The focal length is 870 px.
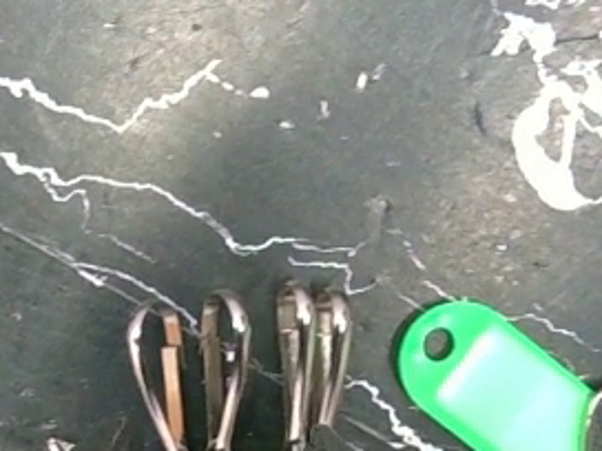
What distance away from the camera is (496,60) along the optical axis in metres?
0.158

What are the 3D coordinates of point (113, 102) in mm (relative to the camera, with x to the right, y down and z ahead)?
(-33, -21, 154)

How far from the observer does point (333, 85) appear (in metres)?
0.156

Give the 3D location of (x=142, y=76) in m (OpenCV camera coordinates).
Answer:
(-0.028, -0.026, 0.154)

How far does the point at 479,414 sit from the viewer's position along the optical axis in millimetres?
160

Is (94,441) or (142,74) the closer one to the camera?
(94,441)

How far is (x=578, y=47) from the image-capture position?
15.8 cm

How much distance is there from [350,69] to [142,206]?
44 millimetres

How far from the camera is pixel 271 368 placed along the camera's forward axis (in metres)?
0.160

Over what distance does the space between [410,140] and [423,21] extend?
2.0 centimetres

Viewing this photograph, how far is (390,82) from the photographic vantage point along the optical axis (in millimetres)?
157

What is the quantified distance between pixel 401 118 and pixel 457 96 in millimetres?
10

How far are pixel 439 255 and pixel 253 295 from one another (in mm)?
34

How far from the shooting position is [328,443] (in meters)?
0.129

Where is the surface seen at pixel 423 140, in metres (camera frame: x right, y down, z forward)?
(0.021, -0.015, 0.158)

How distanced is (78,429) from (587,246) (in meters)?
0.100

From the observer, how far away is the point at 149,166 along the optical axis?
155 mm

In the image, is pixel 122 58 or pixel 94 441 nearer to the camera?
pixel 94 441

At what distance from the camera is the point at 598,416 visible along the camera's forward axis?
0.161 meters

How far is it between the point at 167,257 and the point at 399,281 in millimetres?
42
